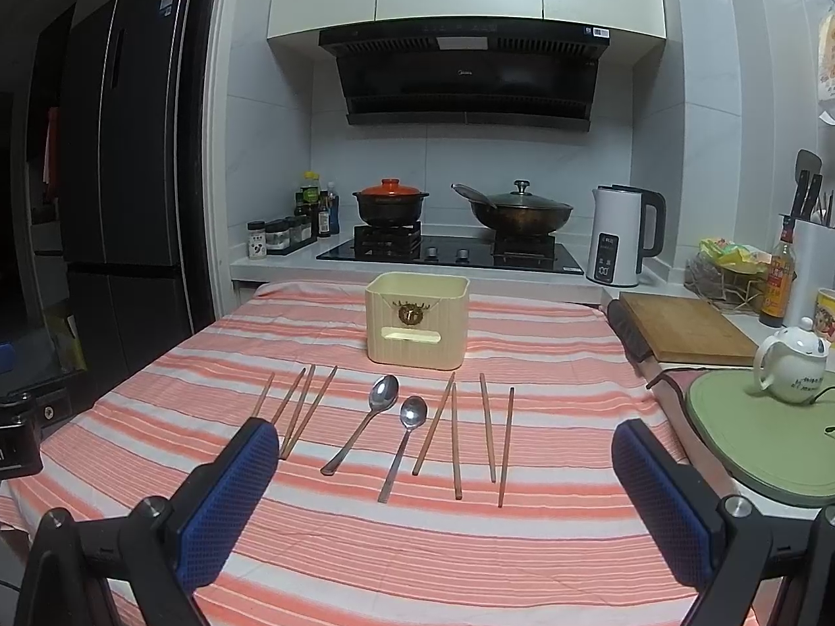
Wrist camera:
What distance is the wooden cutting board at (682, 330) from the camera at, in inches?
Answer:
24.7
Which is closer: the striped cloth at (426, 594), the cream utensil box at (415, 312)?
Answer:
striped cloth
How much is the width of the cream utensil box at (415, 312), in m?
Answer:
0.165
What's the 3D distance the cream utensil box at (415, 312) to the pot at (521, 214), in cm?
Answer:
61.0
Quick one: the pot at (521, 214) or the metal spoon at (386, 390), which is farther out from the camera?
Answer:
pot
